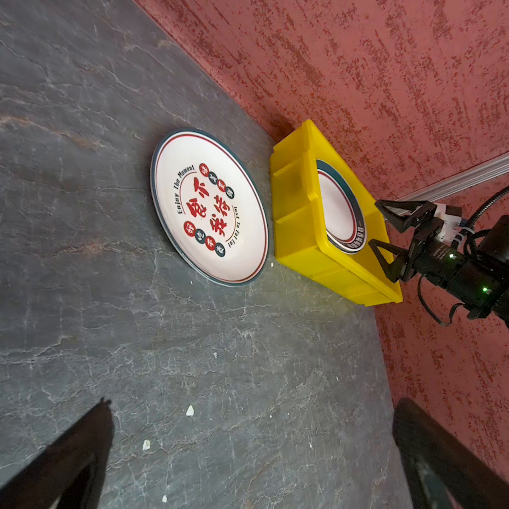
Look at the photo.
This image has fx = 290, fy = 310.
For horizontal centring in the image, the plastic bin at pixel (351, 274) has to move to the left.
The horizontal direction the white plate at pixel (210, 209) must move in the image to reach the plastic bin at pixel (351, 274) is right.
